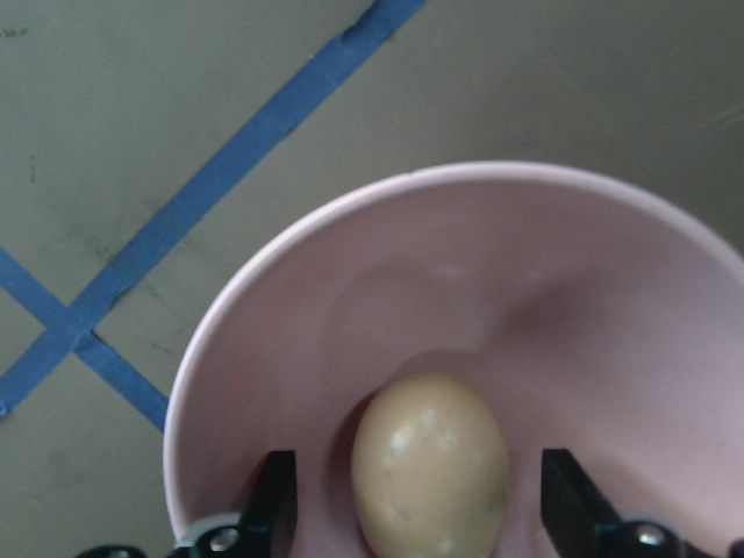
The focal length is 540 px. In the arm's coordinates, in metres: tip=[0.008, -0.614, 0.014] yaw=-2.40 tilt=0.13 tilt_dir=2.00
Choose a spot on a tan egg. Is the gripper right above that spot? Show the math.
Tan egg: at (430, 465)
Going straight down, the gripper lands at: (416, 473)
Gap right in the picture ≈ 0.003 m
Gap up in the picture ≈ 0.019 m
Picture right, in the arm's axes = (cos(yaw), sin(yaw)) = (cos(-2.40), sin(-2.40)) = (-0.737, -0.675)
Picture up, in the arm's axes = (-sin(yaw), cos(yaw)) = (0.675, -0.737)
Move = gap right × picture right + gap up × picture up = 0.003 × (-0.737, -0.675) + 0.019 × (0.675, -0.737) = (0.011, -0.016) m
Goal = tip + move = (0.008, -0.614) + (0.011, -0.016) = (0.019, -0.630) m
Length of the move = √(0.011² + (-0.016)²) = 0.019 m
Lined up (within 0.02 m)? 0.019 < 0.02, so yes
